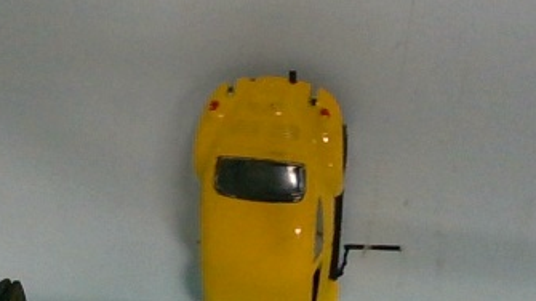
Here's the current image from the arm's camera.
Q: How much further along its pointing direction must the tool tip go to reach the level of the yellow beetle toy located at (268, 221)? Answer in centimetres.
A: 7.1 cm
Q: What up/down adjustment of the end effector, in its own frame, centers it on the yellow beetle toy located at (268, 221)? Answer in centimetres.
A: 4.0 cm down
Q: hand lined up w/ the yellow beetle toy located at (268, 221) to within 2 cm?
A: No
